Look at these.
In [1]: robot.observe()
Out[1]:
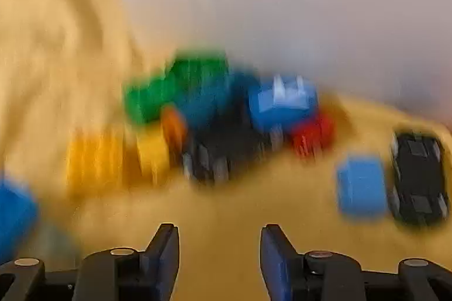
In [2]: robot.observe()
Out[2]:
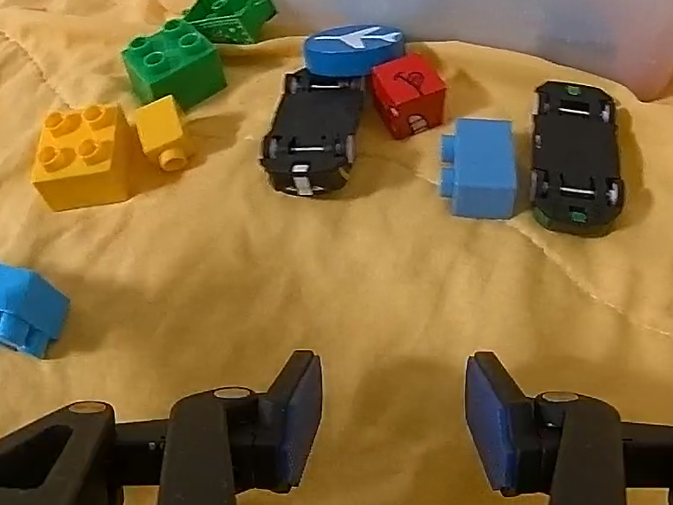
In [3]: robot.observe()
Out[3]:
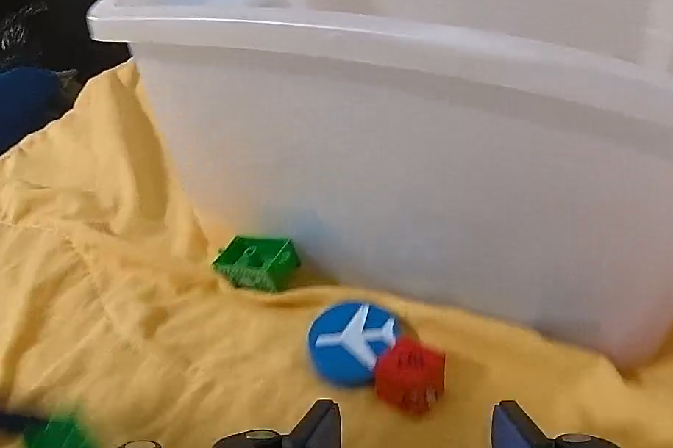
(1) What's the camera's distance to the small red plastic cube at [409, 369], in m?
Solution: 0.199
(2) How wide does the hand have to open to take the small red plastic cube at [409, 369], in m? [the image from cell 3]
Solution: 0.028
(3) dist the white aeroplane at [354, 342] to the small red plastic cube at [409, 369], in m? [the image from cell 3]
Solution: 0.030
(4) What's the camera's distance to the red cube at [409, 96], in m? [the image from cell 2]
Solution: 0.223
